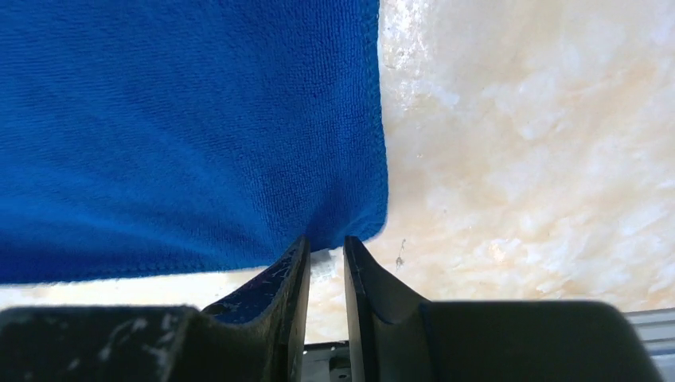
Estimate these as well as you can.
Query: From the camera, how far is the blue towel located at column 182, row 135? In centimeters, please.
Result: 12.7 cm.
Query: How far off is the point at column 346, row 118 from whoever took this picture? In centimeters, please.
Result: 12.9 cm.
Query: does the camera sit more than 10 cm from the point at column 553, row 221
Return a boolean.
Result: True
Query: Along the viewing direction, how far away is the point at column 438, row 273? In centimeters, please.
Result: 20.0 cm.
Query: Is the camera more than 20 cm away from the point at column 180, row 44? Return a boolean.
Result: False
